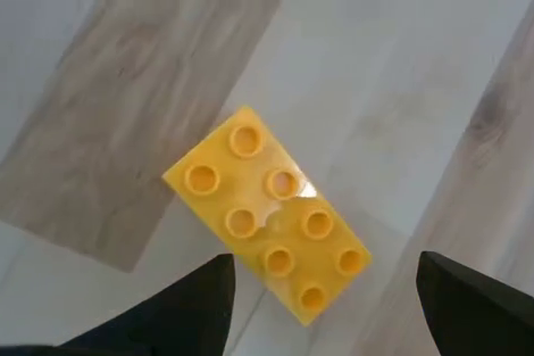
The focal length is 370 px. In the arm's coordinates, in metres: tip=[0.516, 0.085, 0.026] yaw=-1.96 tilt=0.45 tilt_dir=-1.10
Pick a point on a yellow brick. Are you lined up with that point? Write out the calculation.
Yellow brick: pixel (267, 231)
Spot straight below the gripper: (324, 266)
Error right in the picture: about -0.018 m
Error up in the picture: about 0.011 m
Picture right, in the arm's axes = (cos(yaw), sin(yaw)) = (cos(-1.96), sin(-1.96)) = (-0.379, -0.925)
Picture up, in the arm's axes = (-sin(yaw), cos(yaw)) = (0.925, -0.379)
Move = error right * picture right + error up * picture up = -0.018 * (-0.379, -0.925) + 0.011 * (0.925, -0.379) = (0.017, 0.012) m
Goal = tip + move = (0.516, 0.085) + (0.017, 0.012) = (0.533, 0.097) m
Distance to move = sqrt(0.017^2 + 0.012^2) = 0.021 m
Lined up (within 0.02 m)? 0.021 >= 0.02, so no
